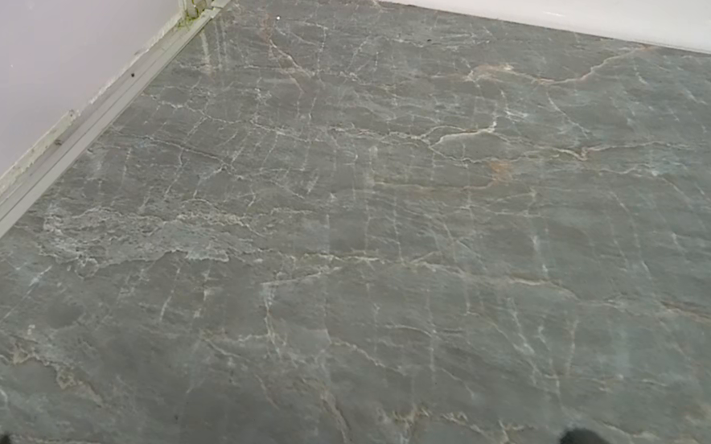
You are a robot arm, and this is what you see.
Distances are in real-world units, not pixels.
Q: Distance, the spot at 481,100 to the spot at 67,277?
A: 251 mm
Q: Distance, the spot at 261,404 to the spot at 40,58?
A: 256 mm
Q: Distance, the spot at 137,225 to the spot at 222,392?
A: 95 mm
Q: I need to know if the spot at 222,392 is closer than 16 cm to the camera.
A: No
